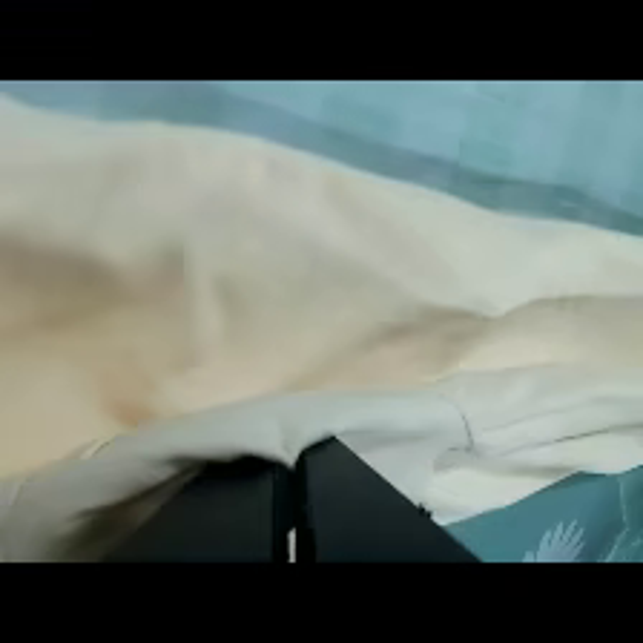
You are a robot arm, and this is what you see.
- What's the depth to pixel (411, 147)? A rough figure will do.
- approx. 28 cm
- So how far is pixel (282, 110) from pixel (170, 104)? A rough figure will do.
- approx. 4 cm
- What's the distance to pixel (170, 104) from the camera position? A rough figure will do.
- approx. 21 cm
